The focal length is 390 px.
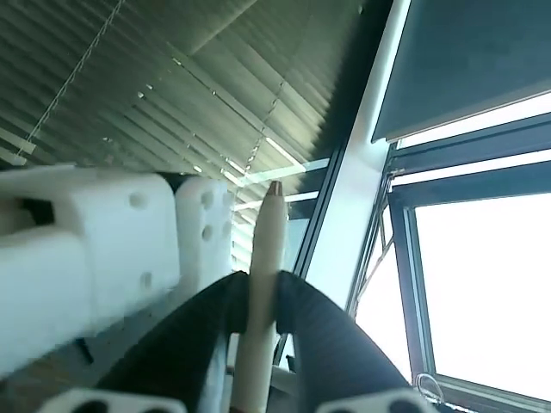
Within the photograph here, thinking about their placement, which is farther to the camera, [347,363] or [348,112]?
[348,112]

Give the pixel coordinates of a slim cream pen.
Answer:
(269, 224)

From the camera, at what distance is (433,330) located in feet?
3.33

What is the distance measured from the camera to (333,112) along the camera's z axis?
3.130 ft

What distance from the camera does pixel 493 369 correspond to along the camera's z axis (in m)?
0.87

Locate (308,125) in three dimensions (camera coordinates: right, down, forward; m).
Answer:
(0.053, -0.191, 0.904)

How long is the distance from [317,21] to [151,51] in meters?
0.42

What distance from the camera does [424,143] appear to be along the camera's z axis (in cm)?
96.7

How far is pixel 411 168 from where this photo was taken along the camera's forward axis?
993mm

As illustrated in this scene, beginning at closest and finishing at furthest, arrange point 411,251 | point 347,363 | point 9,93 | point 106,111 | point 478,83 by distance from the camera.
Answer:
point 347,363, point 9,93, point 106,111, point 478,83, point 411,251

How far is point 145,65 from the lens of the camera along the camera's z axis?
663 millimetres

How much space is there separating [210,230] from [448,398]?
1010mm

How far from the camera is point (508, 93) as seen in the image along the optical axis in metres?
0.68

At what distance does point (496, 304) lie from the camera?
0.87 m

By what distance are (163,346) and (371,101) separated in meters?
1.01

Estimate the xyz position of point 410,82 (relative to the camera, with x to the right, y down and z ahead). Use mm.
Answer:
(289, -291, 907)

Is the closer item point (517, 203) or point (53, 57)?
point (53, 57)

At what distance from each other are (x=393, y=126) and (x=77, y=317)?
2.943ft
